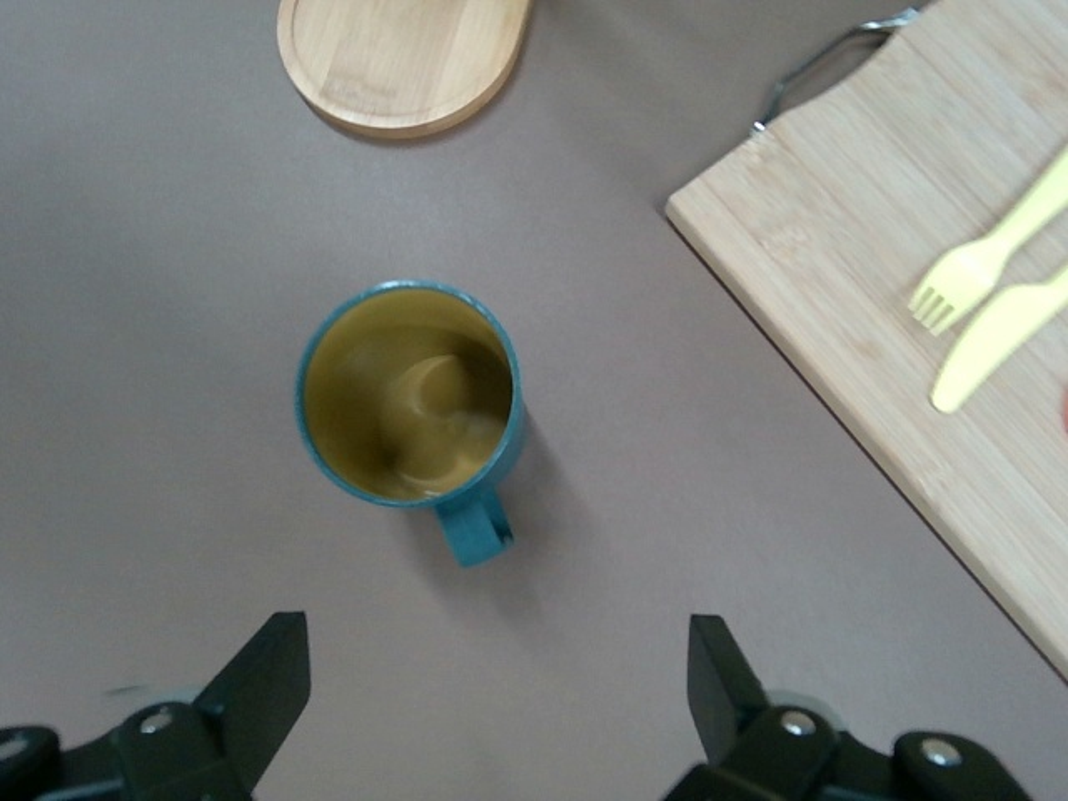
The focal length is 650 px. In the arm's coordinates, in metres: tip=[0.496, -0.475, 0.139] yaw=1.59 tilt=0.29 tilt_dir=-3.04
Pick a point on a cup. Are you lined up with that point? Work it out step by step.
Cup: pixel (409, 392)
Going straight down, the gripper lands at: (527, 598)
Error right in the image ≈ -0.059 m
Error up in the image ≈ 0.101 m
Image right, in the arm's axes = (cos(yaw), sin(yaw)) = (cos(1.59), sin(1.59)) = (-0.019, 1.000)
Image up, in the arm's axes = (-sin(yaw), cos(yaw)) = (-1.000, -0.019)
Move = error right × image right + error up × image up = -0.059 × (-0.019, 1.000) + 0.101 × (-1.000, -0.019) = (-0.100, -0.061) m
New position = tip + move = (0.496, -0.475) + (-0.100, -0.061) = (0.396, -0.536) m
Distance to move = √((-0.100)² + (-0.061)²) = 0.117 m
Lined up (within 0.02 m)? 0.117 ≥ 0.02, so no
